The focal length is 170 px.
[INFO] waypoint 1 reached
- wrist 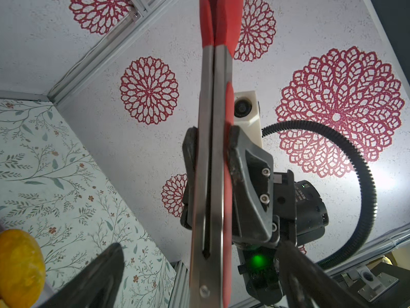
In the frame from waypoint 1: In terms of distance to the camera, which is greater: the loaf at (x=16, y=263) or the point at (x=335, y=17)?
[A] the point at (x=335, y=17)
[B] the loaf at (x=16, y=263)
[A] the point at (x=335, y=17)
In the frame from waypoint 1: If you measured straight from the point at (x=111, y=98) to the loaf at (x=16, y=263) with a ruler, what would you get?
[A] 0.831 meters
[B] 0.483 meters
[B] 0.483 meters
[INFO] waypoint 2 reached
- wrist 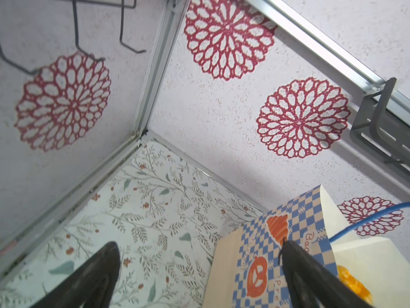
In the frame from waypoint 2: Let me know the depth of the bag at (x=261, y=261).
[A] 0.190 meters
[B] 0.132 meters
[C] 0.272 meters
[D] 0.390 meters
[C] 0.272 meters
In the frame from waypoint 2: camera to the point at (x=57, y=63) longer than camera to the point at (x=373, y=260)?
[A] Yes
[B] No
[B] No
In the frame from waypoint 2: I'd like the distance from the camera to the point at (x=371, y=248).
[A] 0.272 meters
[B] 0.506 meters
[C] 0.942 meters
[A] 0.272 meters
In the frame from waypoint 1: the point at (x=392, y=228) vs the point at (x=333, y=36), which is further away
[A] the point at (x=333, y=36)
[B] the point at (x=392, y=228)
[B] the point at (x=392, y=228)
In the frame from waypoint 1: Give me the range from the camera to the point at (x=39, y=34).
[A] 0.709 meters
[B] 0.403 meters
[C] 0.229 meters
[B] 0.403 meters
